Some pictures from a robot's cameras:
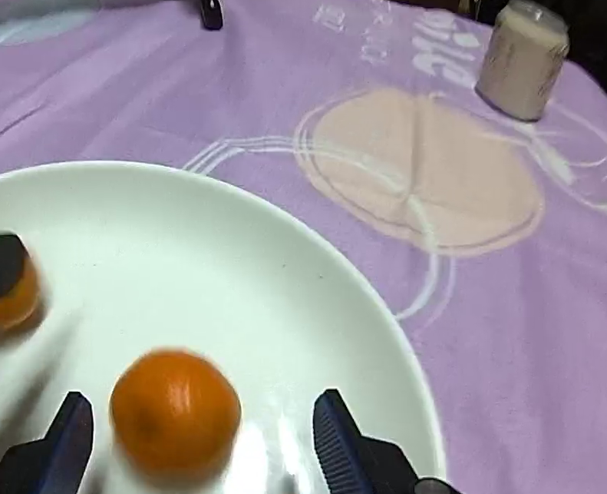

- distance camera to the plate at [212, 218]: 0.19m
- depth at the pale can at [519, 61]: 0.33m
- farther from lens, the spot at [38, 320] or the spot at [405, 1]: the spot at [405, 1]
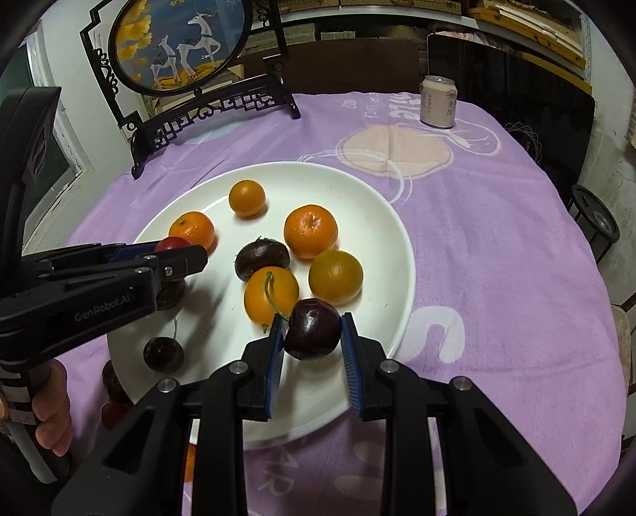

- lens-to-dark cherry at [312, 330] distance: 0.11m
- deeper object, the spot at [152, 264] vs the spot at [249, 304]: the spot at [249, 304]
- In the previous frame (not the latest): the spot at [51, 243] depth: 0.19m
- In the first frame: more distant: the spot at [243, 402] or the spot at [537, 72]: the spot at [537, 72]
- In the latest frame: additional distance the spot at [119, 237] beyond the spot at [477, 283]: 0.11m
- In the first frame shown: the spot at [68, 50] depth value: 0.34m
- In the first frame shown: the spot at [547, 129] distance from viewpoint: 0.35m
